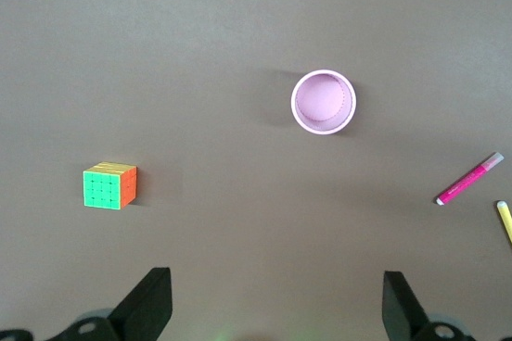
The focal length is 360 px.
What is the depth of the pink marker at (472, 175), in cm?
61.3
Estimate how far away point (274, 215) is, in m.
0.647
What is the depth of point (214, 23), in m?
0.571
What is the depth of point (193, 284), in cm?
68.0
